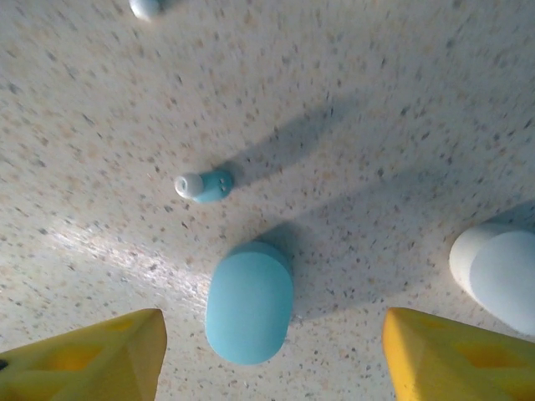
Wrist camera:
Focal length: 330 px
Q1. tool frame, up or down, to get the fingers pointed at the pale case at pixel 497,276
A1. down

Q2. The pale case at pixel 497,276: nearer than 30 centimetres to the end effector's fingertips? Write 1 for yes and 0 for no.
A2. 1

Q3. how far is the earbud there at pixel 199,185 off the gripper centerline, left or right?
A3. 1.3 inches left

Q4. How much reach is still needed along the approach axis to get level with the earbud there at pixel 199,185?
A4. 2.8 inches

